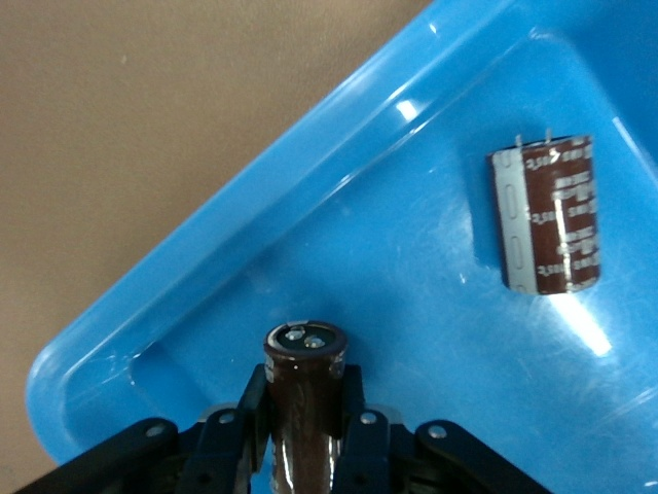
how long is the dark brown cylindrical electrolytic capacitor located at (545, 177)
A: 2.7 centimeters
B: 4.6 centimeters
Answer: B
